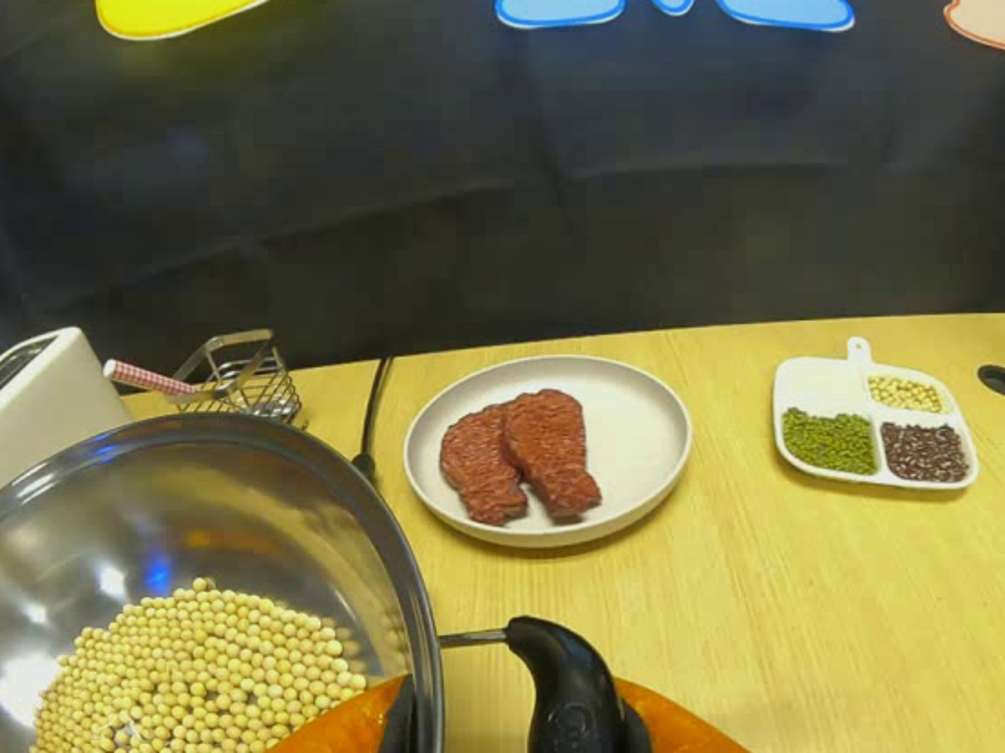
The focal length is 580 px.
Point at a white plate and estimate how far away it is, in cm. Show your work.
Position in the image: (640, 426)
Opposite edges: (404, 450), (689, 450)
Span in pixels = 689 - 404 = 285 px
True span ≈ 20.7 cm
Depth = focal length · true span / span in pixels = 580 · 20.7 / 285 = 42.1 cm
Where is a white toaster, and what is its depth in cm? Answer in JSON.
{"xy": [37, 402], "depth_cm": 33.8}
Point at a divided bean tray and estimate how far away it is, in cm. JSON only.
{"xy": [817, 384], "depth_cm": 44.0}
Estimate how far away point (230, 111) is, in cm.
45.5
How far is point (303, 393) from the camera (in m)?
0.563
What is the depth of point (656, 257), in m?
0.557
